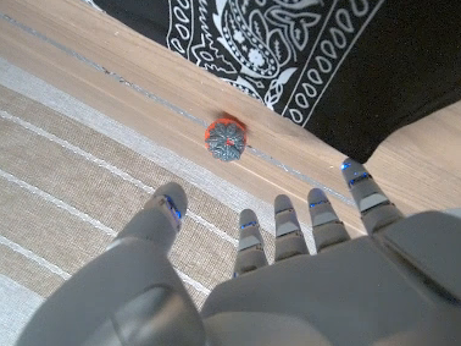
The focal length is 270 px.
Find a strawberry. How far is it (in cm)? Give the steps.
Position in the image: (226, 138)
Opposite edges: (205, 137), (246, 137)
Size in pixels = 246 - 205 = 41 px
Physical size ≈ 4.1 cm
Depth = focal length · physical size / size in pixels = 270 · 4.1 / 41 = 27.0 cm
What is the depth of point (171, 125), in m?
0.412
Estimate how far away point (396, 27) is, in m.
0.109
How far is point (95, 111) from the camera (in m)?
0.593
